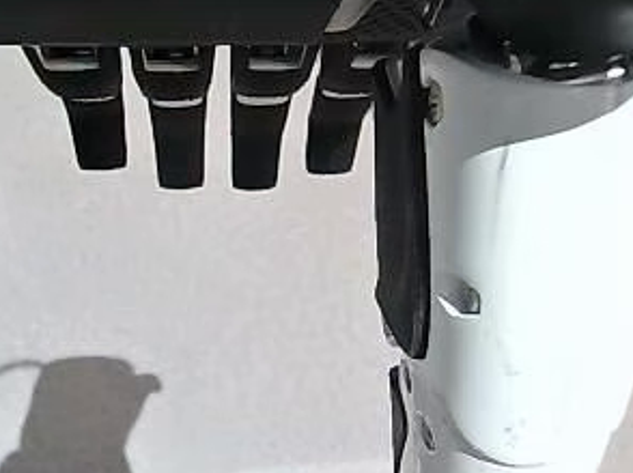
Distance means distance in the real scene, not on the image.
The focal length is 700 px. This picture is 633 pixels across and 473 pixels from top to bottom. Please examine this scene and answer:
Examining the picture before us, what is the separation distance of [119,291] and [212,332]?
0.10 m

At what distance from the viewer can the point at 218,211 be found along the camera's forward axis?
0.72m

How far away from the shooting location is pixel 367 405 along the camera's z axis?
695 mm

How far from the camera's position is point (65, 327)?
60.8cm

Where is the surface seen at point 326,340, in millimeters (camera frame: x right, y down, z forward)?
(8, 104, 706)

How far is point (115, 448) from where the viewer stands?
0.59 m

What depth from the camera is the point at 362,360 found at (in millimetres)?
713

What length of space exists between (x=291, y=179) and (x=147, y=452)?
324 mm

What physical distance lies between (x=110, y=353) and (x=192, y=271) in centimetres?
11.5

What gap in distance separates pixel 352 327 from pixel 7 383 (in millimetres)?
335

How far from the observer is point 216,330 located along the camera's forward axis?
2.184 feet

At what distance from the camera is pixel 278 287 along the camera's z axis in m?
0.71

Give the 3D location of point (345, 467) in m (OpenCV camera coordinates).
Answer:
(0.025, 0.215, 0.661)

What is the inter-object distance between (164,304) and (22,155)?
0.664ft

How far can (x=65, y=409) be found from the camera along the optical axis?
583 millimetres

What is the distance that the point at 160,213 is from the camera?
0.69m

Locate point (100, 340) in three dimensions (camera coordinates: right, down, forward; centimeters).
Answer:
(-19.7, 9.5, 61.7)
